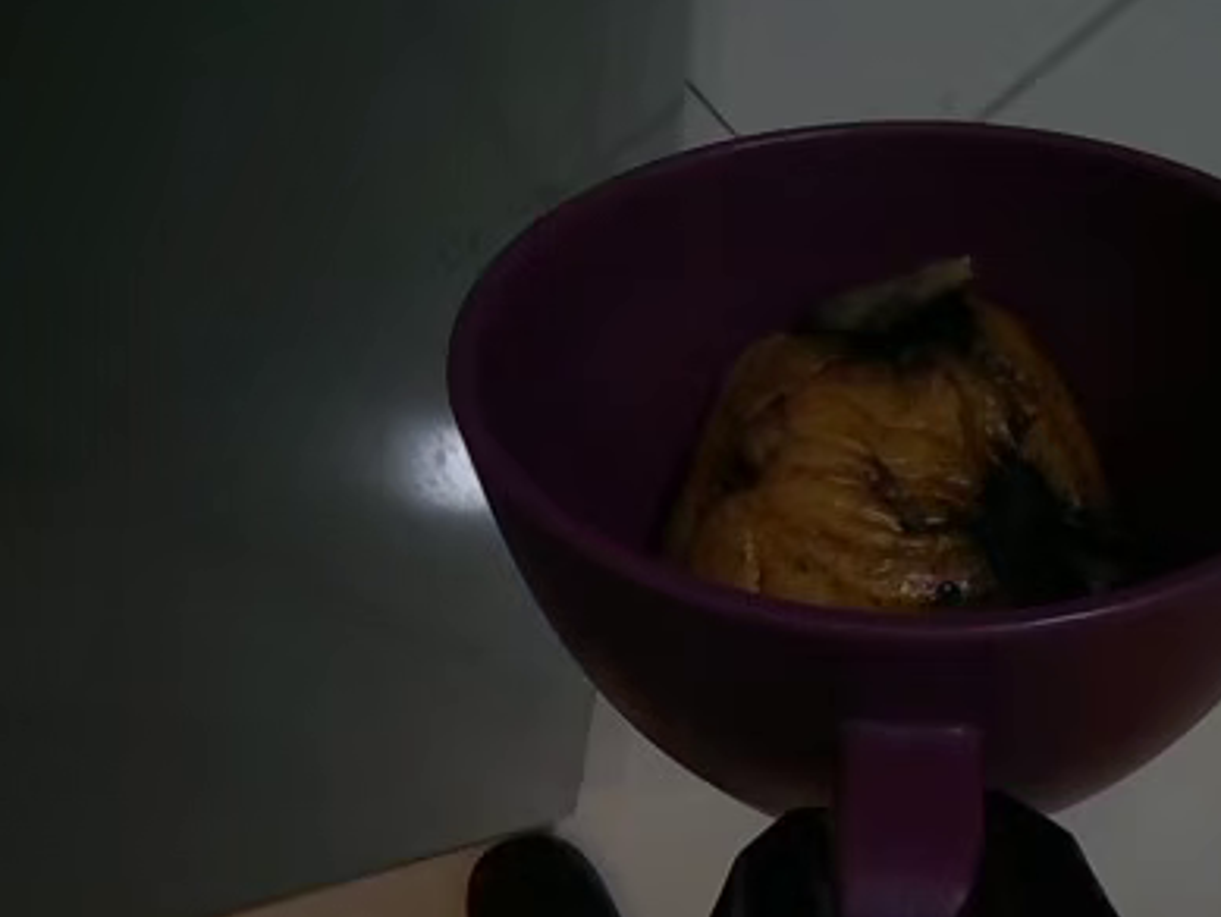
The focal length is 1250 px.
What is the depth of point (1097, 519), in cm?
15.1
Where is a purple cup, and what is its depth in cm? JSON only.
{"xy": [849, 686], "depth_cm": 9.7}
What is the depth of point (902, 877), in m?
0.092
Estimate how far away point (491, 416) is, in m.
0.125
